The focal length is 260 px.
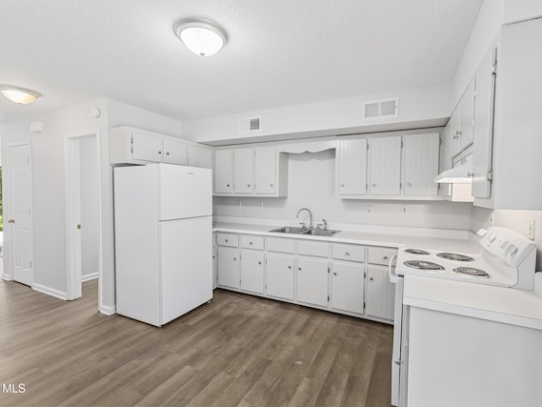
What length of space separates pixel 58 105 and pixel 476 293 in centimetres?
470

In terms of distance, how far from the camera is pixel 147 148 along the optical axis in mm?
3247

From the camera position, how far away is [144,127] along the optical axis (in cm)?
363

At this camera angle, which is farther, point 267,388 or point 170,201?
point 170,201

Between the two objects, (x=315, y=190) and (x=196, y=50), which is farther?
(x=315, y=190)

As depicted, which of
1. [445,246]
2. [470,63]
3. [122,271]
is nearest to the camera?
[470,63]

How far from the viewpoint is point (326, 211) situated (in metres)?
3.77

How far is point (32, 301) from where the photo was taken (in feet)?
11.8

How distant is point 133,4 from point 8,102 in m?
3.06

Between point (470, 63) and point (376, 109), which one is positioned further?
point (376, 109)

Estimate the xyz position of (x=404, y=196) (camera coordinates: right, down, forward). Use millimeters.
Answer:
(1574, -80, 3055)

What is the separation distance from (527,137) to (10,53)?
140 inches

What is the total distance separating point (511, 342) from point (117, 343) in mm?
3006

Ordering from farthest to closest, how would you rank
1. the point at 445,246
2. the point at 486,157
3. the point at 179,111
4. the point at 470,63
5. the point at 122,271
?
the point at 179,111 → the point at 122,271 → the point at 445,246 → the point at 470,63 → the point at 486,157

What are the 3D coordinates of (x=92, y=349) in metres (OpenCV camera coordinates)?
(-1.63, 1.34, 2.49)

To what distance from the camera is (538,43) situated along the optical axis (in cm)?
107

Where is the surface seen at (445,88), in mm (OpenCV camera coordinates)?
(1748, -1154, 2583)

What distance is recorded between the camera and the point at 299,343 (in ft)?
8.41

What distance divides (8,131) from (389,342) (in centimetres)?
609

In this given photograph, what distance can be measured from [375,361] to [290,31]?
8.91ft

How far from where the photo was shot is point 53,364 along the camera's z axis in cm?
228

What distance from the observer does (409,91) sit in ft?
9.03

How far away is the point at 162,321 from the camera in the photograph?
2840 millimetres
